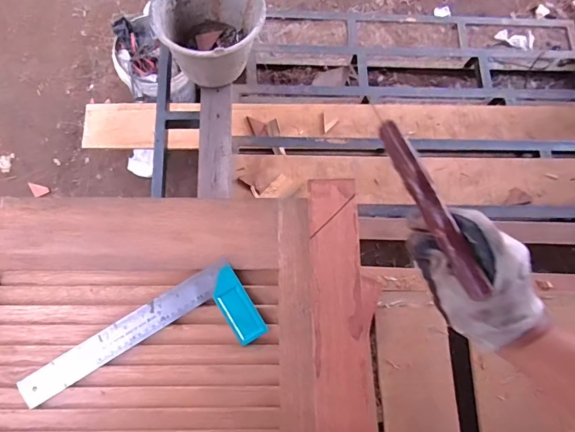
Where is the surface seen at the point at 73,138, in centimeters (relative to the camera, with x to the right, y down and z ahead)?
(-97.1, -35.0, 176.1)

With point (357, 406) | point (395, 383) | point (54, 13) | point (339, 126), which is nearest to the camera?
point (357, 406)

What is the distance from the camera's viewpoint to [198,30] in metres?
1.172

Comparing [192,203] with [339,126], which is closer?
[192,203]

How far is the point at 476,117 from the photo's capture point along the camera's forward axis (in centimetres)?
162.6

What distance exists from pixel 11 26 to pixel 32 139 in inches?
21.02

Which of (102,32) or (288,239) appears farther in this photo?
(102,32)

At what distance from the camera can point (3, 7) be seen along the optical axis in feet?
5.843

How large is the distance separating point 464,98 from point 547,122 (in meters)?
0.334

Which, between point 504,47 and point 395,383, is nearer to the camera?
point 395,383

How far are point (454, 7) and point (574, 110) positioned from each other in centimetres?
85.3

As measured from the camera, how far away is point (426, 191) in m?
0.343

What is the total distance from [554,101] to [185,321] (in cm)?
213.9

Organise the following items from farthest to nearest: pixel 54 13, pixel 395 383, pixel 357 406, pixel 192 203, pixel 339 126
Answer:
pixel 54 13 > pixel 339 126 > pixel 395 383 > pixel 192 203 > pixel 357 406

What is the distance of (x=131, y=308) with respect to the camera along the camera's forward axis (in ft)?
1.672

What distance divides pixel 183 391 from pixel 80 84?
1.747 meters

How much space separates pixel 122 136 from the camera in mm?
1492

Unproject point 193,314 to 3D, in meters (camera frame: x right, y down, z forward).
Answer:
(-0.124, 0.130, 0.511)

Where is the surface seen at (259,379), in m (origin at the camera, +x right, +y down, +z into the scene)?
(-0.037, 0.211, 0.503)

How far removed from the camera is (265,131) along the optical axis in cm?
153.9

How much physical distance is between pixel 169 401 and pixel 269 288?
190 millimetres

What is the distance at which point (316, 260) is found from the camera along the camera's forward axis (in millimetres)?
532

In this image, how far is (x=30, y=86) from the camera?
1.740 m
